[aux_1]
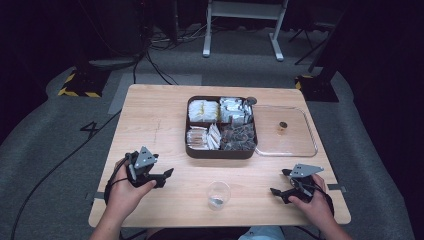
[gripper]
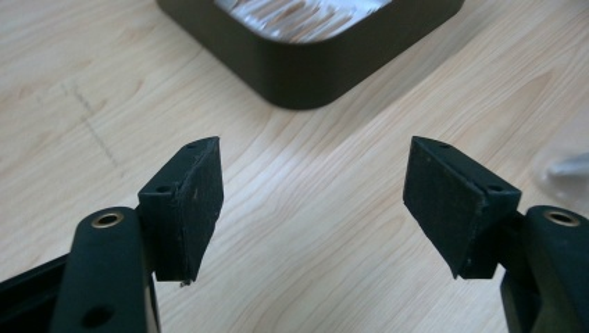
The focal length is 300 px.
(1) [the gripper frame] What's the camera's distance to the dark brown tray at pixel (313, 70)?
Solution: 8.1 inches.
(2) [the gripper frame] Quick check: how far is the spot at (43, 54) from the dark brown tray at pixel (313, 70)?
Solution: 10.3 inches.
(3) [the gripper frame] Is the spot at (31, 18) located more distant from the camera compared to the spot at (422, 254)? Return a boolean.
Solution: True
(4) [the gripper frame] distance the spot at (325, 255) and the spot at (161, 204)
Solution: 5.0 inches.
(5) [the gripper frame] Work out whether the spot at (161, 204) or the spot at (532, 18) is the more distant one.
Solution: The spot at (532, 18).
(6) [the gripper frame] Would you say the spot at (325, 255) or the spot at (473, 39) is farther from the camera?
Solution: The spot at (473, 39).
